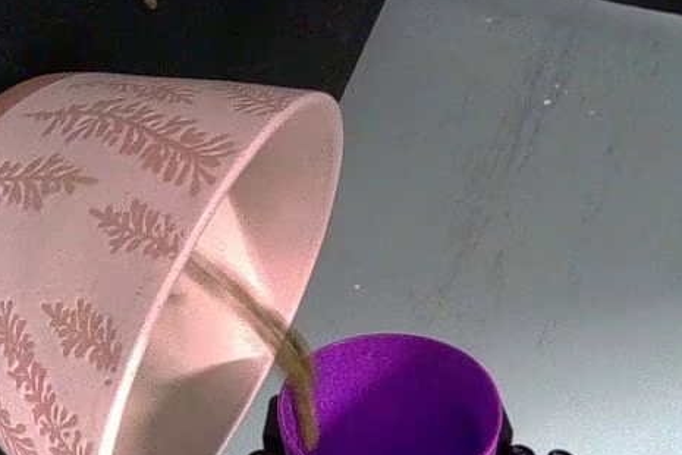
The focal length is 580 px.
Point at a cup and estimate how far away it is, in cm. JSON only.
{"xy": [53, 223], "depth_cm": 12.1}
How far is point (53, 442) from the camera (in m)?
0.118
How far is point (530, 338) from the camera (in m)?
0.700
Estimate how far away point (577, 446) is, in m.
0.670
